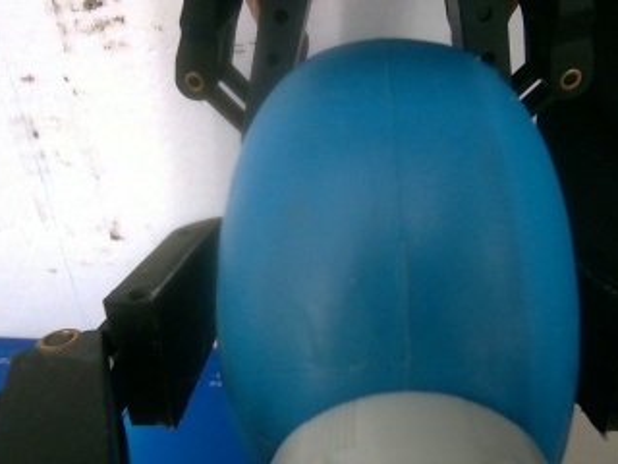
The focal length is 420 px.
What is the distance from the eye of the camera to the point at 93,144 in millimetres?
258

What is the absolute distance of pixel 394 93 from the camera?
2.59 inches

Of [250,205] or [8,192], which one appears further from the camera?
[8,192]

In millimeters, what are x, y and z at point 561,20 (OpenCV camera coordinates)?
(50, -42, 80)

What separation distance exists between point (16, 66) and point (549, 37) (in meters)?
0.278

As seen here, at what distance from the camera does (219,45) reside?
0.107m

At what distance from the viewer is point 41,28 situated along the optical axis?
9.32 inches

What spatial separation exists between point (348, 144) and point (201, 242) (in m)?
0.046

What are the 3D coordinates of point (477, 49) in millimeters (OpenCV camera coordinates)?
(33, -36, 80)

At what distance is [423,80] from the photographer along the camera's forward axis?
0.067 m

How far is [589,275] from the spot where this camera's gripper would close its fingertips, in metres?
0.053

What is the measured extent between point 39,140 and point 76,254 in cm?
7.6

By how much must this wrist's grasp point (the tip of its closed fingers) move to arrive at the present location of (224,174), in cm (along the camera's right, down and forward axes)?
(-6.5, -4.2, 14.3)

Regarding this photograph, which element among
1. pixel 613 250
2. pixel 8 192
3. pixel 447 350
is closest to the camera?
pixel 447 350

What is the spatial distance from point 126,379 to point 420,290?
0.178 ft

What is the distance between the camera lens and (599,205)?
1.050 feet

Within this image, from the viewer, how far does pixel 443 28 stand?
212 millimetres

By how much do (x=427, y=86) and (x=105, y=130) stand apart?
0.779 ft

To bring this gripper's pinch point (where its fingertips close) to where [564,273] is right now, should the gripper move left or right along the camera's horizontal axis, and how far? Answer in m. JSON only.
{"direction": "right", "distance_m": 0.024}

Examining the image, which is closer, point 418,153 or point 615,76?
point 418,153

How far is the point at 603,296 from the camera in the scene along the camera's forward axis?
77 millimetres

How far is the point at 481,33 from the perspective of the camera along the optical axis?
0.259 ft

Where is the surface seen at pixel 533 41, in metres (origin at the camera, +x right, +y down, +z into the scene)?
(0.046, -0.039, 0.083)

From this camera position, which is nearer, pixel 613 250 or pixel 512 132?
pixel 512 132

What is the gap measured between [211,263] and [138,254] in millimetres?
205

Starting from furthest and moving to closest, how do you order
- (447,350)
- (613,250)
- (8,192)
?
1. (613,250)
2. (8,192)
3. (447,350)

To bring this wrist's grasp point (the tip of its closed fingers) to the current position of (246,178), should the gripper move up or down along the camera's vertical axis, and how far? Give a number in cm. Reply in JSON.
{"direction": "up", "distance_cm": 1.6}
